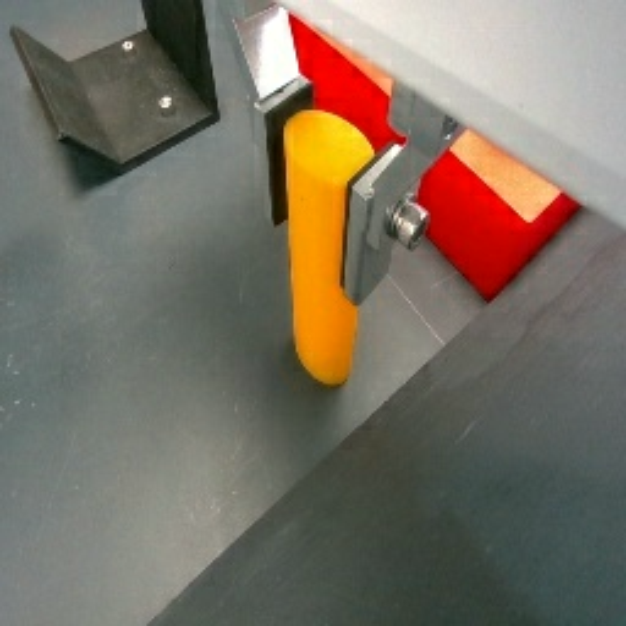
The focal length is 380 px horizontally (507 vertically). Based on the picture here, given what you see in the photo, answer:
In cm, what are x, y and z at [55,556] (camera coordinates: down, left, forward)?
(7.9, 10.8, 16.3)

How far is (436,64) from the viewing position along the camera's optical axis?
69 mm

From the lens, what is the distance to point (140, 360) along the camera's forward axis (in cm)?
20.3

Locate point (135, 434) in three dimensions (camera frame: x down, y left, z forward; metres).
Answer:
(0.045, 0.083, 0.186)

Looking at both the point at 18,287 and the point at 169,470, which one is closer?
the point at 169,470

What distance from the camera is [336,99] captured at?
261mm

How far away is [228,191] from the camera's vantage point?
25.7 centimetres

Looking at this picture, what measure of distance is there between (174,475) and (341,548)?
0.09 metres

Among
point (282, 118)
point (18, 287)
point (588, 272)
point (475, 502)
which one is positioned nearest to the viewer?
point (475, 502)

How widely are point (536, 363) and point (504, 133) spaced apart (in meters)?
0.11

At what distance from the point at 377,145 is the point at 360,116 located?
0.02m

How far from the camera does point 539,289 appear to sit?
0.621 ft

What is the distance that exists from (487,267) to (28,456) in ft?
0.81

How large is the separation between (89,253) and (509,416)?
0.24m

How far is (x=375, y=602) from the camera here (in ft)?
0.34

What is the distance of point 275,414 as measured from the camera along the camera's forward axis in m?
0.19

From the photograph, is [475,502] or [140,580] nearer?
[475,502]

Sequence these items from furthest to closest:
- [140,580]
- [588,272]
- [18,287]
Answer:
[18,287] → [588,272] → [140,580]

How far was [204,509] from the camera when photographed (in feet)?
0.56

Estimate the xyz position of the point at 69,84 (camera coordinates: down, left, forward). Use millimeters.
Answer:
(-129, 177, 283)

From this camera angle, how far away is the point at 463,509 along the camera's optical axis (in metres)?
0.11

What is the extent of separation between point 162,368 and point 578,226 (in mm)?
238

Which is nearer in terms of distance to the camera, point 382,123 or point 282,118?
point 282,118
